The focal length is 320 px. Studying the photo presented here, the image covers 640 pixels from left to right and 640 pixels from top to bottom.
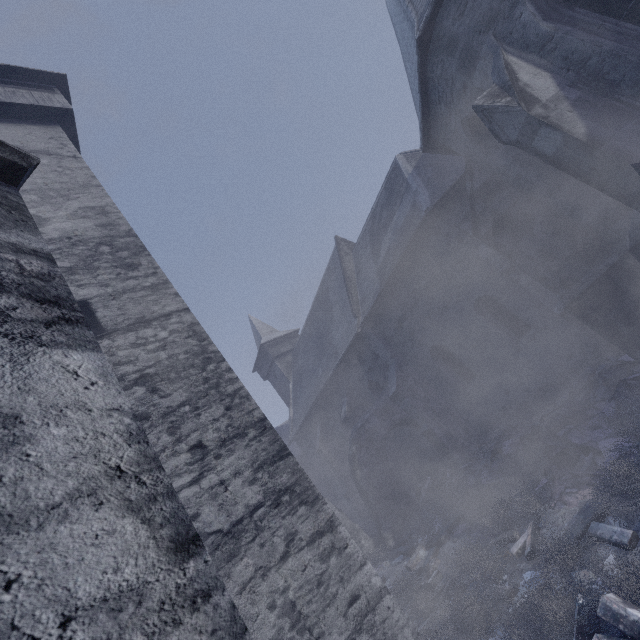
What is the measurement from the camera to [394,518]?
11.4 metres

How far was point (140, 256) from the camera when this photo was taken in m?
6.08

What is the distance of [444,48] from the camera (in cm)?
602

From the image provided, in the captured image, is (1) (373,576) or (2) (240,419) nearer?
(1) (373,576)

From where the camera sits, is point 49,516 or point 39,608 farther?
point 49,516

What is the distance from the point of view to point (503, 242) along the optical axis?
7.55m

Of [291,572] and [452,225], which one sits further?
[452,225]

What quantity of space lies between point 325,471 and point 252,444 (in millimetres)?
20275

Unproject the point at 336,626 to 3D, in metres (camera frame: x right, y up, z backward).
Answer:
(0.18, -3.26, -3.40)

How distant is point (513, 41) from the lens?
520cm

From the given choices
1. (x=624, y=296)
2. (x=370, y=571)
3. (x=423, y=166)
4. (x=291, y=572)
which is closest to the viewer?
(x=291, y=572)

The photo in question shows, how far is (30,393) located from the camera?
0.82m

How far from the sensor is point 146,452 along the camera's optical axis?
941mm

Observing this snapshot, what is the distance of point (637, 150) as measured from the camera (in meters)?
4.20

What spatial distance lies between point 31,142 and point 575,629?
12.5 metres

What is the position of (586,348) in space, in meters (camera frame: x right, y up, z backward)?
(7.92, -0.85, -9.52)

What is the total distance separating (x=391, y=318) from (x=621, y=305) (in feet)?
27.9

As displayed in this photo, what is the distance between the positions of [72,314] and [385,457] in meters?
13.2

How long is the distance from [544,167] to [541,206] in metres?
0.84

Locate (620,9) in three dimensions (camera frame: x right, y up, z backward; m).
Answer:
(4.40, 4.54, -4.68)

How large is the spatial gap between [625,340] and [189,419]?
8213mm

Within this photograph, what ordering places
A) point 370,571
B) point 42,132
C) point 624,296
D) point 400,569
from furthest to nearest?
point 400,569, point 42,132, point 624,296, point 370,571

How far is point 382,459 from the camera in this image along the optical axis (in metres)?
12.6
